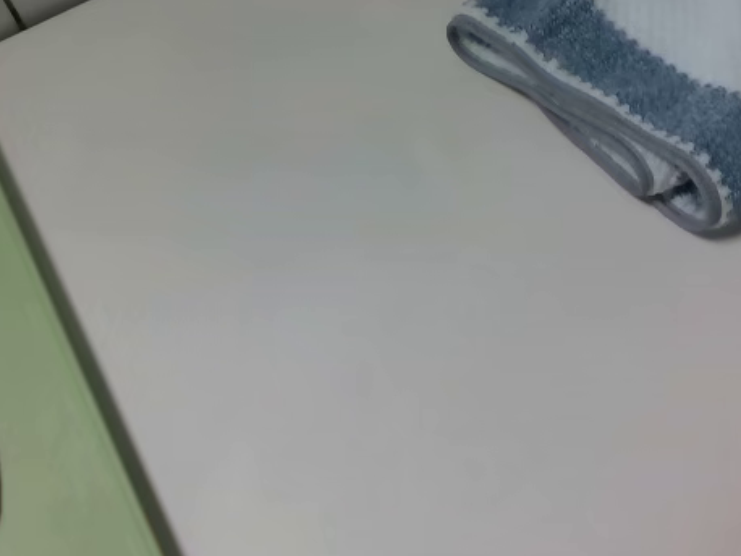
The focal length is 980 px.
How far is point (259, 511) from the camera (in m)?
0.427
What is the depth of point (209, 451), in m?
0.443
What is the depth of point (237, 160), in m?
0.529
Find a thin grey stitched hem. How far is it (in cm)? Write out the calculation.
Position in the image: (580, 115)
Opposite edges: (449, 36), (722, 215)
Size in the image = sqrt((722 - 449)^2 + (215 - 36)^2) = 326 px
Physical size ≈ 17.0 cm
Depth = focal length * physical size / size in the image = 980 * 17.0 / 326 = 51.1 cm
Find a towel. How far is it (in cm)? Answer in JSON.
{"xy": [691, 39], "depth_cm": 48.4}
